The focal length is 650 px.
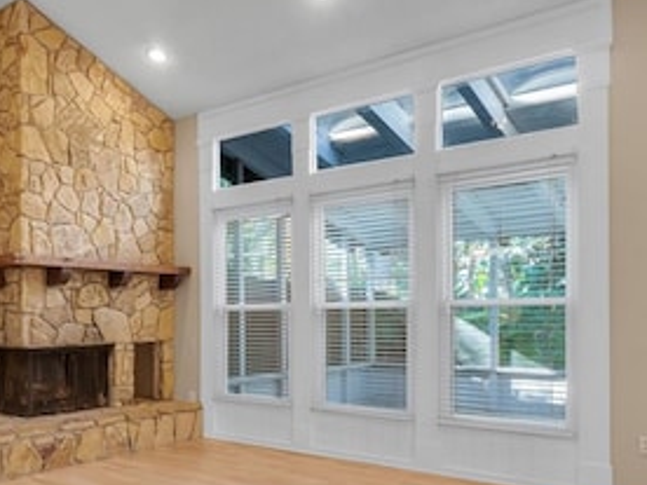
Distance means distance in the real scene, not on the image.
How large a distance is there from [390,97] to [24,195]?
2.84 meters

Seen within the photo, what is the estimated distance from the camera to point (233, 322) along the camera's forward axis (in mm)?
5830

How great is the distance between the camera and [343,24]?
4.79m

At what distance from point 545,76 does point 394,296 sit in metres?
1.68

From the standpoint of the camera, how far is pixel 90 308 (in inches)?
205

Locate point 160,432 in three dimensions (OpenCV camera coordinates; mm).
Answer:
(-1374, 1612, 5178)

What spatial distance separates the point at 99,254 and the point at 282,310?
1651 millimetres

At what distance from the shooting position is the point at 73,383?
5054mm

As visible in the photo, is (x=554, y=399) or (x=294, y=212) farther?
(x=294, y=212)

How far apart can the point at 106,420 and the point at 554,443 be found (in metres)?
3.10

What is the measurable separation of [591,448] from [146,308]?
3656 mm

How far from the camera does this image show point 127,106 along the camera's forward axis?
19.0ft

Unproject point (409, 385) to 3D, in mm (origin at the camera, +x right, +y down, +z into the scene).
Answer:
(582, 1050, 4805)

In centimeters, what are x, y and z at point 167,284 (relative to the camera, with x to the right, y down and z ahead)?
(-150, 40, 602)

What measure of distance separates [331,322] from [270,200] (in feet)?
3.84

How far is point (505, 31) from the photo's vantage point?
15.4 ft

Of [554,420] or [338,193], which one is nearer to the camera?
[554,420]

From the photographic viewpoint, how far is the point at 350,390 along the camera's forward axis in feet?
16.8

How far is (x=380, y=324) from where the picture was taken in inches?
198

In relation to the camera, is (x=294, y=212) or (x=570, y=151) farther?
(x=294, y=212)

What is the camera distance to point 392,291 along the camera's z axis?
16.4ft
